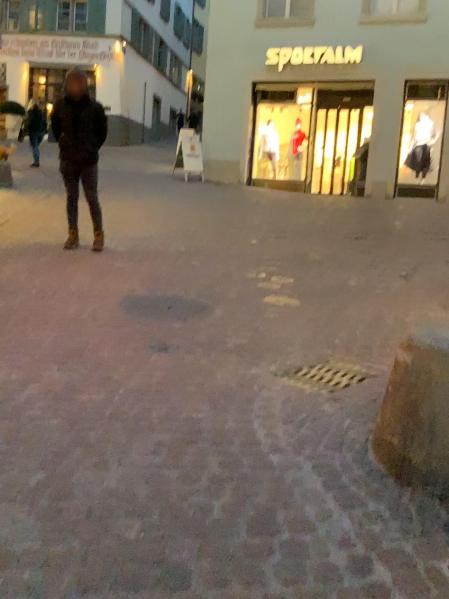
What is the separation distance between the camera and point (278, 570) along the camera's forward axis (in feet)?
6.08

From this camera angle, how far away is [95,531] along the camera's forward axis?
1946mm

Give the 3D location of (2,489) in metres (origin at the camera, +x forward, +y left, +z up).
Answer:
(2.11, 0.72, -0.62)

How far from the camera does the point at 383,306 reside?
16.2ft

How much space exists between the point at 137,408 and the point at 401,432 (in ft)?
3.75

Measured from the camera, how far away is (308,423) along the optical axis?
9.29 feet

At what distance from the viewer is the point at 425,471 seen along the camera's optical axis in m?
2.27

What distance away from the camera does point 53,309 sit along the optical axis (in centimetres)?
422

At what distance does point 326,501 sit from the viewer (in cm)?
221

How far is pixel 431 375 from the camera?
226 cm

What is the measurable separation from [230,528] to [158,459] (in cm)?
48

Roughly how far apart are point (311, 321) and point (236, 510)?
2489 mm

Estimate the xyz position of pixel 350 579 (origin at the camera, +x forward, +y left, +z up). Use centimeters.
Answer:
(185, -36, -79)

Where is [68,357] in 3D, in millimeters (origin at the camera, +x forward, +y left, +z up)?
(3414, 829, -308)

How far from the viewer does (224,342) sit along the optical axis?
3.92 m
